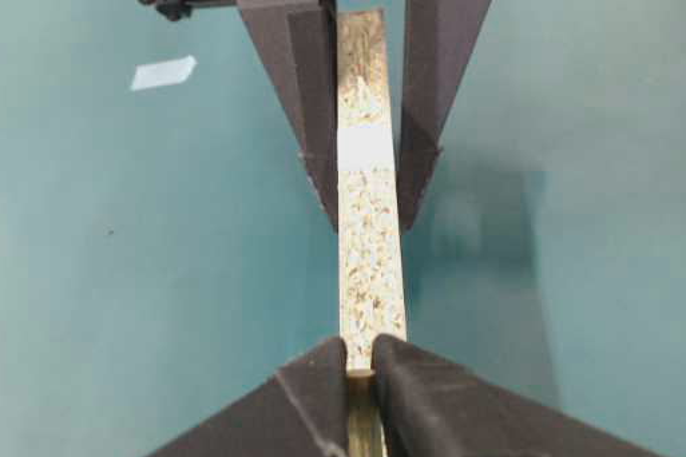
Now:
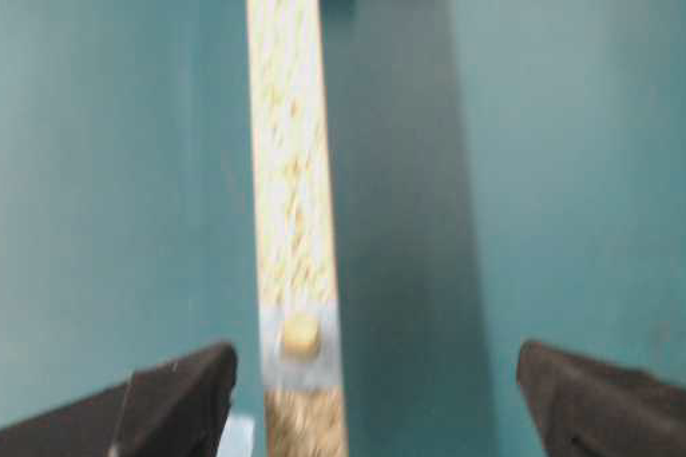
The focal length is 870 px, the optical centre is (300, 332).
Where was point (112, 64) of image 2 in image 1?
[243, 318]
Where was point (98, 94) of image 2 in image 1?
[228, 343]
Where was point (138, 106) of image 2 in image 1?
[264, 352]
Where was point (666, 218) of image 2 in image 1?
out of view
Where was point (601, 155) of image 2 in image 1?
out of view
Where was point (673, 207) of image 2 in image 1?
out of view
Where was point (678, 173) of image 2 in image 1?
out of view
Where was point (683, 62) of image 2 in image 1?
out of view
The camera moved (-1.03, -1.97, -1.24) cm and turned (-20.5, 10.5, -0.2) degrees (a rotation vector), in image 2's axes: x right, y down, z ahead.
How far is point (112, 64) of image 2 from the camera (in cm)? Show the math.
Match in image 1: (243, 318)
Lens distortion: small
Corrected for the turn = (243, 318) rotated by (20.5, -10.5, 0.2) degrees = (67, -17)
Disparity in y = -17 - 64 = -81 px
Pixels from centre = -17 - 332 = -349 px
Depth = (focal length * move down - pixels from centre * move ahead) / disparity = (870 * (-1.97) - (-349) * (-1.24)) / (-81) = (-1713.9 - 432.76) / (-81) = -2146.66 / (-81) = 26.5 cm
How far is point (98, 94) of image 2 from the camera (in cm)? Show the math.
Match in image 1: (228, 343)
Lens distortion: small
Corrected for the turn = (228, 343) rotated by (20.5, -10.5, 0.2) degrees = (52, 12)
Disparity in y = 12 - 94 = -82 px
Pixels from centre = 12 - 332 = -320 px
Depth = (focal length * move down - pixels from centre * move ahead) / disparity = (870 * (-1.97) - (-320) * (-1.24)) / (-82) = (-1713.9 - 396.8) / (-82) = -2110.7 / (-82) = 25.7 cm
